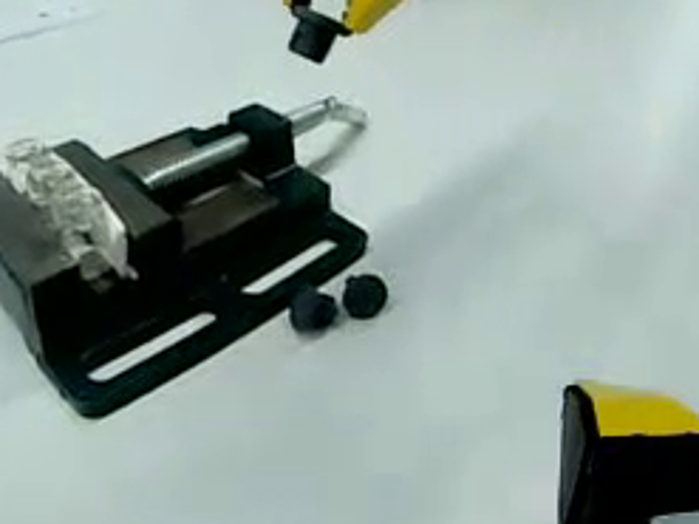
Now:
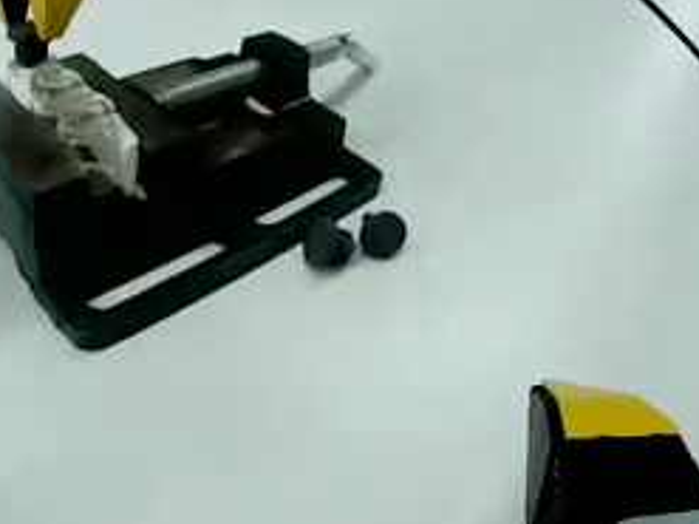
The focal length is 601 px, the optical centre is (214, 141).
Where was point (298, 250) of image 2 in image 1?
[284, 316]
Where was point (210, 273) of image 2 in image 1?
[203, 341]
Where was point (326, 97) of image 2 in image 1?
[313, 162]
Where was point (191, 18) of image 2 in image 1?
[187, 85]
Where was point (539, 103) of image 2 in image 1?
[533, 142]
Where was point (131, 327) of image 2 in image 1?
[130, 395]
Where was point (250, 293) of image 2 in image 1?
[240, 358]
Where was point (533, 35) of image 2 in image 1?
[529, 69]
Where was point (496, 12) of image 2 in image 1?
[492, 48]
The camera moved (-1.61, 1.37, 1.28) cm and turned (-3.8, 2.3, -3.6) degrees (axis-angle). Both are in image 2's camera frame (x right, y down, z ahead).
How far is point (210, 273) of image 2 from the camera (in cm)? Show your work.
Same point in image 1: (203, 341)
Lens distortion: too large to triangulate
Depth by eye: about 20.2 cm
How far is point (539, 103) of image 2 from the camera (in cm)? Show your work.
Same point in image 1: (533, 142)
Lens distortion: too large to triangulate
Depth by eye: about 34.5 cm
